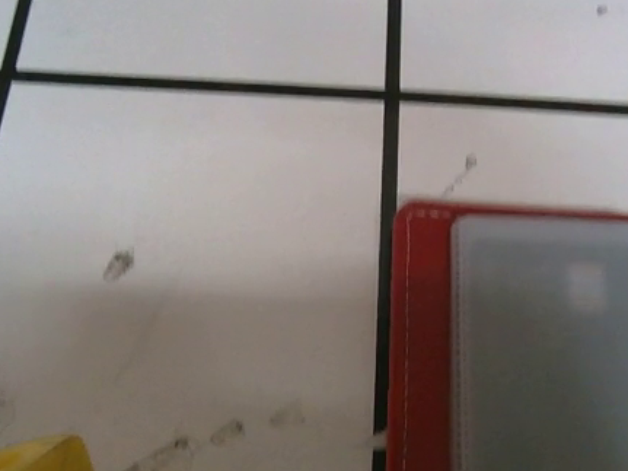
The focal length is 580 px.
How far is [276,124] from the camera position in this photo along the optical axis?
0.490ft

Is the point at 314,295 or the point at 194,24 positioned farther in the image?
the point at 194,24

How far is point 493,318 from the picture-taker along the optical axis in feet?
0.427

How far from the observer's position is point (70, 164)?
148 mm

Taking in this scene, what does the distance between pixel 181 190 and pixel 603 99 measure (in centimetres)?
11.2

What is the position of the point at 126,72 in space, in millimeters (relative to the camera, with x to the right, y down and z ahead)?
(-48, -42, 156)

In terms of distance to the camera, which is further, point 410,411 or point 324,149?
point 324,149

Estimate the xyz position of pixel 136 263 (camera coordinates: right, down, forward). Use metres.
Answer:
(-0.041, 0.007, 0.139)

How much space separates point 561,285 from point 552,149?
3.6 cm

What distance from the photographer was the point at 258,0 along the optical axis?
16.2cm

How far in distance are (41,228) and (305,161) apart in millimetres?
65

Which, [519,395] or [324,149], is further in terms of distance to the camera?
[324,149]

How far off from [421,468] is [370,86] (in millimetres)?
95

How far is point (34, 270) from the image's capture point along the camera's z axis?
0.458 ft

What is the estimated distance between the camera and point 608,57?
15.2cm

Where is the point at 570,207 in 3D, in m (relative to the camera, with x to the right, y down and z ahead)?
(0.064, -0.007, 0.138)

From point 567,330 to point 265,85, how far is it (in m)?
0.097

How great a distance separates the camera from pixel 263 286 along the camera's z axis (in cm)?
13.6

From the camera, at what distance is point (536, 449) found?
119 mm

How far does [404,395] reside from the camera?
12.5 centimetres

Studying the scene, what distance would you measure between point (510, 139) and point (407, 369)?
0.213 ft
